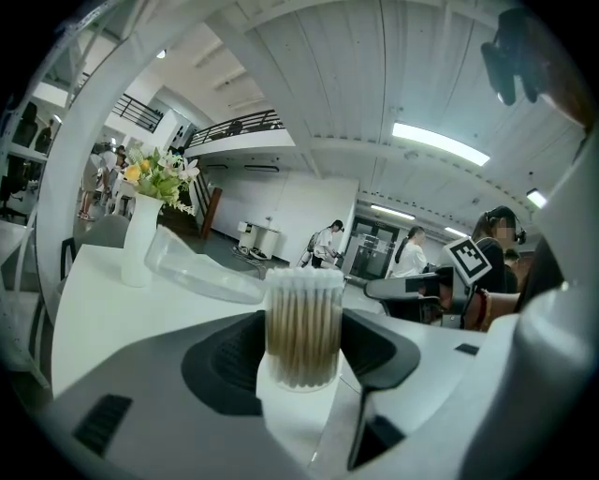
Operator: How far is pixel x=295, y=142 to the cotton swab container seen at x=302, y=328? Report lengths in metres. No need to be exact. (Use 'absent' if it's out of view.)
Robot: 2.8 m
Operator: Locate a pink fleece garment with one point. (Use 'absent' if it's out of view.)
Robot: absent
